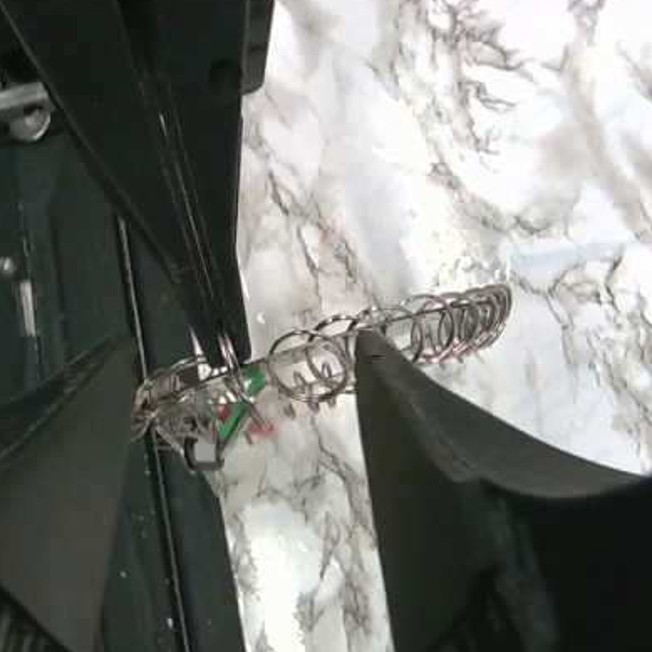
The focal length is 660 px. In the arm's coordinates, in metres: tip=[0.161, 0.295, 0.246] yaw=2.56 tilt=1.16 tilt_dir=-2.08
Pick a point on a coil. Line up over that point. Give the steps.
Coil: pixel (188, 399)
Going straight down, the gripper lands at: (275, 369)
Error right in the picture: about -0.026 m
Error up in the picture: about -0.008 m
Picture right, in the arm's axes = (cos(yaw), sin(yaw)) = (cos(2.56), sin(2.56)) = (-0.836, 0.549)
Picture up, in the arm's axes = (-sin(yaw), cos(yaw)) = (-0.549, -0.836)
Move = error right * picture right + error up * picture up = -0.026 * (-0.836, 0.549) + (-0.008) * (-0.549, -0.836) = (0.026, -0.008) m
New position = tip + move = (0.161, 0.295) + (0.026, -0.008) = (0.187, 0.287) m
Length of the move = sqrt(0.026^2 + (-0.008)^2) = 0.027 m
Lined up already (within 0.02 m)? 0.027 >= 0.02, so no
